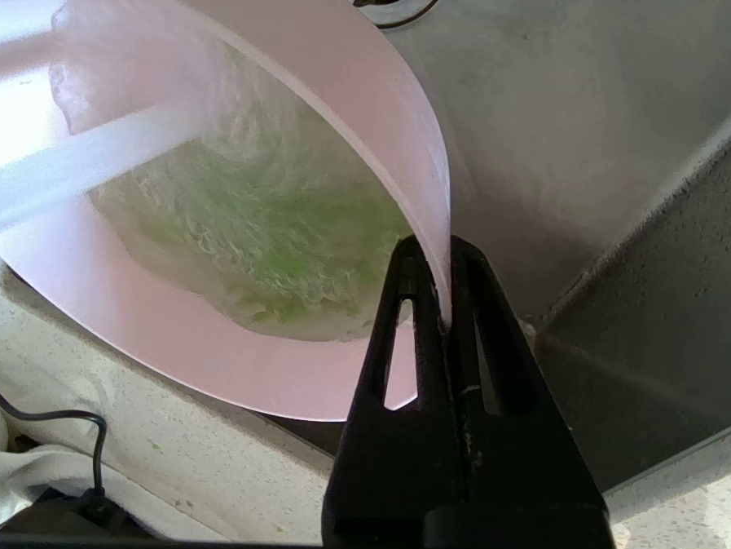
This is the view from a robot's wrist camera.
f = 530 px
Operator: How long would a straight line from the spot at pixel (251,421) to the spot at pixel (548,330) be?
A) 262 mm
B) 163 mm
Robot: A
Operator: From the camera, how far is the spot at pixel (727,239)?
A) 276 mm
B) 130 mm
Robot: A
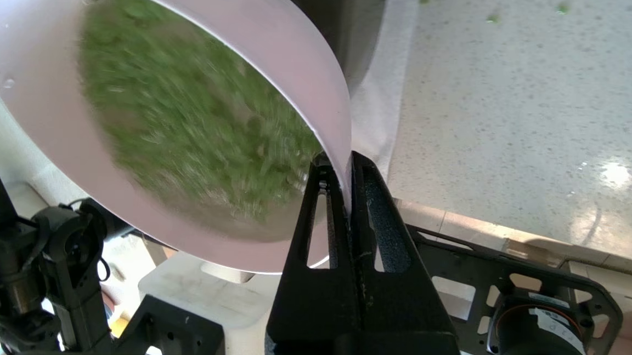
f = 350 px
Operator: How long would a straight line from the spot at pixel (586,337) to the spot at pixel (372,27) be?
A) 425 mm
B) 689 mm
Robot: A
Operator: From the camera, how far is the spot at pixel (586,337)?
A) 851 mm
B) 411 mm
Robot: B
